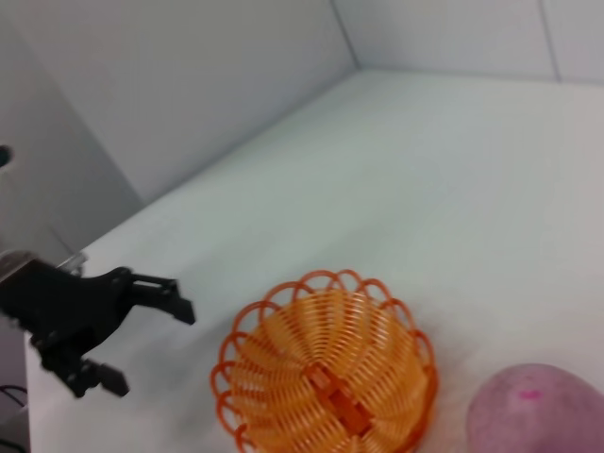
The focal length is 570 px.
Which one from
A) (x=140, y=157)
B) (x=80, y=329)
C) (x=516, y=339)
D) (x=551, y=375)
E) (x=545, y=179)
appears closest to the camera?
(x=551, y=375)

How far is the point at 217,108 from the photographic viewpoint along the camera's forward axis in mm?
849

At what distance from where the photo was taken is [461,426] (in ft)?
1.02

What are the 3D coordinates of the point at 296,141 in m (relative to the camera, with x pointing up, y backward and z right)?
(0.117, -0.769, -0.015)

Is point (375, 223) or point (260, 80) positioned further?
point (260, 80)

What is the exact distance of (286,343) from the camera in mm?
406

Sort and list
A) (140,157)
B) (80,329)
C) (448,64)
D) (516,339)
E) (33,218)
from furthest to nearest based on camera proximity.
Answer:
(33,218) → (140,157) → (448,64) → (80,329) → (516,339)

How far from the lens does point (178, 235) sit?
27.17 inches

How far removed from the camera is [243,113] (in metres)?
0.87

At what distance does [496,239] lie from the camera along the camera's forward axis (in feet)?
1.37

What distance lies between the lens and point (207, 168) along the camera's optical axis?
2.780 ft

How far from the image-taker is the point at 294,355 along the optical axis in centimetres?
40.0

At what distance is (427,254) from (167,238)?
368mm

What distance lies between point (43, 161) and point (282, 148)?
0.57 meters

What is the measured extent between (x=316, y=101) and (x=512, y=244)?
523 mm

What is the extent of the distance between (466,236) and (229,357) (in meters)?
0.20

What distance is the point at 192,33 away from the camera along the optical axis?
0.80 m

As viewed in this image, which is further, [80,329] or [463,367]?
[80,329]

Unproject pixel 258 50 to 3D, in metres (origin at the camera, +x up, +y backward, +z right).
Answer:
(0.262, -0.847, -0.074)

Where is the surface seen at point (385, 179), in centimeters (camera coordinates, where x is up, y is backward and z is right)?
(4.8, -56.6, 7.7)

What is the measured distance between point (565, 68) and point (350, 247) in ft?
0.91

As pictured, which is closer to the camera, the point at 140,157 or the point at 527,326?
the point at 527,326

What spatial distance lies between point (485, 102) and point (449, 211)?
0.19 m
